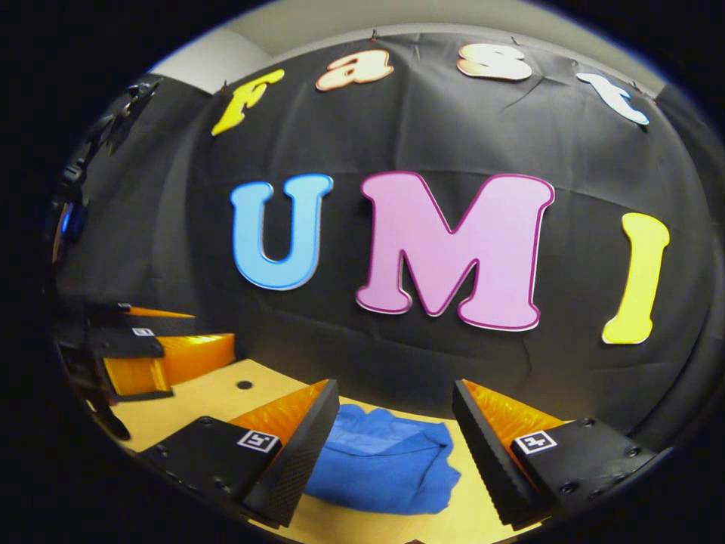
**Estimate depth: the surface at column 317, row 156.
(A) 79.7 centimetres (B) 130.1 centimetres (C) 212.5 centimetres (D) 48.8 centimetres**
(D) 48.8 centimetres

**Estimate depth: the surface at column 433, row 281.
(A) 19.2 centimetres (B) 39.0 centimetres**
(B) 39.0 centimetres

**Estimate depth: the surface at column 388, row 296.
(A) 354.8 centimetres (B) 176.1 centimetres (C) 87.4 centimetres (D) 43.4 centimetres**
(D) 43.4 centimetres

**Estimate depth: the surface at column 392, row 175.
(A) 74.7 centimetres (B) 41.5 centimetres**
(B) 41.5 centimetres

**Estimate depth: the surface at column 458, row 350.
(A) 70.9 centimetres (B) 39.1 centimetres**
(B) 39.1 centimetres

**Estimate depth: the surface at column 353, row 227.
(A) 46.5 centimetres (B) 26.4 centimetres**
(A) 46.5 centimetres

